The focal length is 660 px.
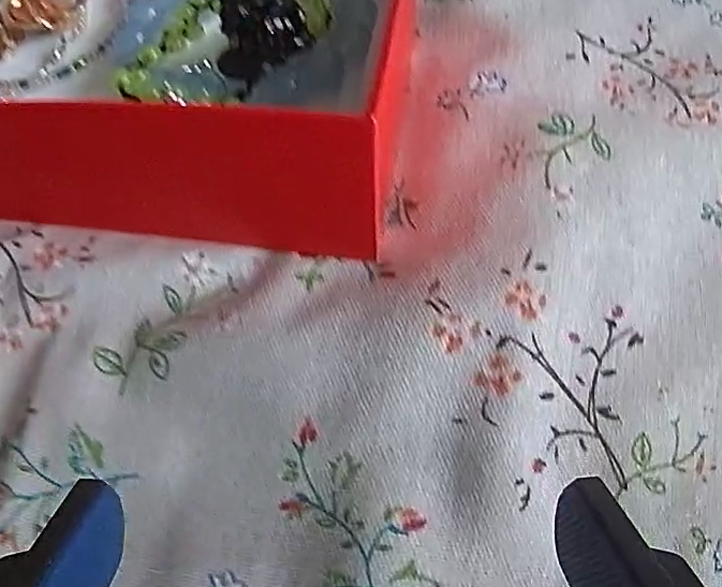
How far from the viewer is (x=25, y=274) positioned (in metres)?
0.18

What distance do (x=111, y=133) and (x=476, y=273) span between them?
98 mm

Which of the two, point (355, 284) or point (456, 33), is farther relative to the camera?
point (456, 33)

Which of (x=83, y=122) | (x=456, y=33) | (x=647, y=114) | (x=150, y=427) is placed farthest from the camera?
(x=456, y=33)

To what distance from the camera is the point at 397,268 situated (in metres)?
0.17

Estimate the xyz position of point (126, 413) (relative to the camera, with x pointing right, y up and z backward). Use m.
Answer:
(-0.063, -0.032, -0.166)

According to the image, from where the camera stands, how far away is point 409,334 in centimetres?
16.5

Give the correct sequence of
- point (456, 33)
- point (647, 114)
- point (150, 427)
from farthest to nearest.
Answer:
point (456, 33), point (647, 114), point (150, 427)

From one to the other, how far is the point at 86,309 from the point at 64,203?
0.03 meters

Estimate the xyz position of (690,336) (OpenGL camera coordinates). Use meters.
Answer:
(0.088, -0.011, -0.161)

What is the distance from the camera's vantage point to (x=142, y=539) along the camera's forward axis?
152 millimetres

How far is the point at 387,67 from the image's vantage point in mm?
140

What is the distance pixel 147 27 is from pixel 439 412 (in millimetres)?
133

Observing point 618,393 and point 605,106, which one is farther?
point 605,106

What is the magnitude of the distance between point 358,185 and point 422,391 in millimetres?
52

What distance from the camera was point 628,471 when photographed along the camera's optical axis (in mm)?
148

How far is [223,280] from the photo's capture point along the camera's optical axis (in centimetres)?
18.2

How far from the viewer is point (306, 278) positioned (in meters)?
0.18

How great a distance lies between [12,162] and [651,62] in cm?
20.5

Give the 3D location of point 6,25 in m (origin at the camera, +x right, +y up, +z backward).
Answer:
(-0.115, 0.089, -0.181)

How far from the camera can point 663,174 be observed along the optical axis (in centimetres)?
18.1

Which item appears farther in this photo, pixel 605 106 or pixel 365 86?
pixel 605 106

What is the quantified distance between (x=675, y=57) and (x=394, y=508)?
0.18m
